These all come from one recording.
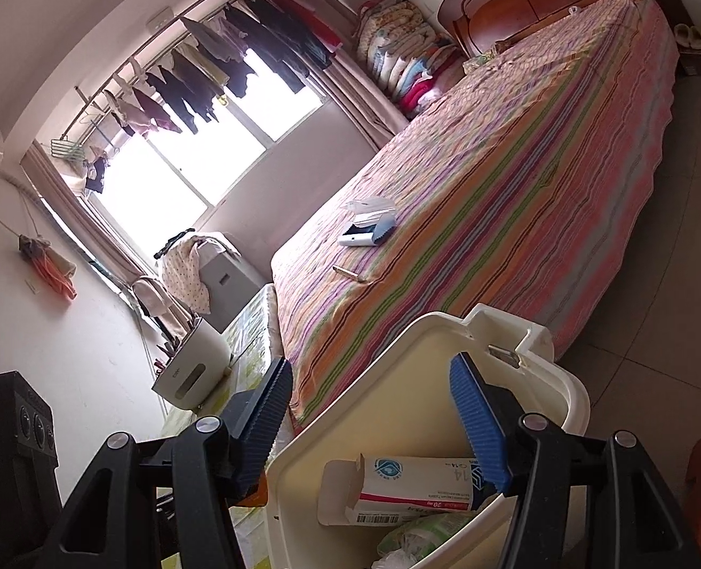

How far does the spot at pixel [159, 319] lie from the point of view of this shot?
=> 1.78 metres or so.
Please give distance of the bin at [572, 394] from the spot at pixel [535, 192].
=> Roughly 0.43 metres.
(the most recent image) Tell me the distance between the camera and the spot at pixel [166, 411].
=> 1.21 metres or so.
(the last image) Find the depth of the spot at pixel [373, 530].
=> It's roughly 0.24 metres from the lens.
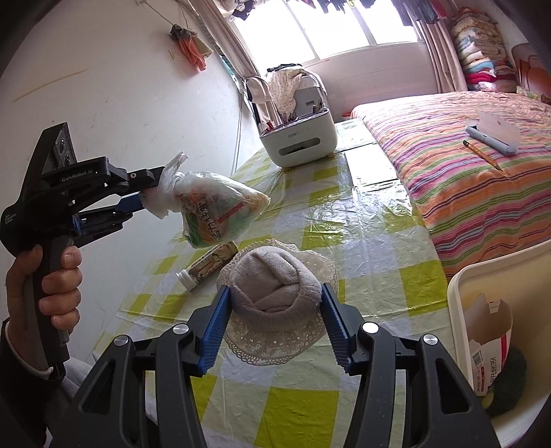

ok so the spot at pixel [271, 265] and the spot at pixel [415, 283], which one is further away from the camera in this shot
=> The spot at pixel [415, 283], it's more distant.
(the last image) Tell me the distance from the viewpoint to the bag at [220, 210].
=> Around 0.17 metres.
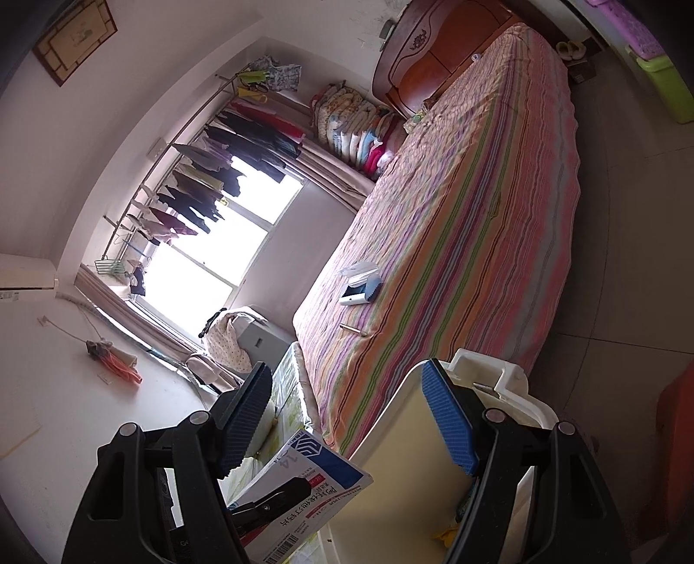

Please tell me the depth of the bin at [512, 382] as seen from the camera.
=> It's about 0.14 metres away.
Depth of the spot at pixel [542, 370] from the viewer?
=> I'd estimate 0.49 metres.
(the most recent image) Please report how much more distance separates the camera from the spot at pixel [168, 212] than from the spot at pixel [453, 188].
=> 1.66 metres more distance.
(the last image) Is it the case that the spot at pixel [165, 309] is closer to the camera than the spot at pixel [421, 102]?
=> No
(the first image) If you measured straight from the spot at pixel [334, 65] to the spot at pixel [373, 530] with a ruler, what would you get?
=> Looks like 3.12 metres.
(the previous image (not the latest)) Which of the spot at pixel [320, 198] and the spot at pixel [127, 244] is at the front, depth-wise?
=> The spot at pixel [320, 198] is the nearer one.
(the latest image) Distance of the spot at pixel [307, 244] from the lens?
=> 2.93 metres from the camera.
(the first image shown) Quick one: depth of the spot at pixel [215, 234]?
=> It's 2.34 metres away.
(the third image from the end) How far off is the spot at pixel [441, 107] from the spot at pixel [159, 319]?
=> Roughly 1.97 metres in a straight line.
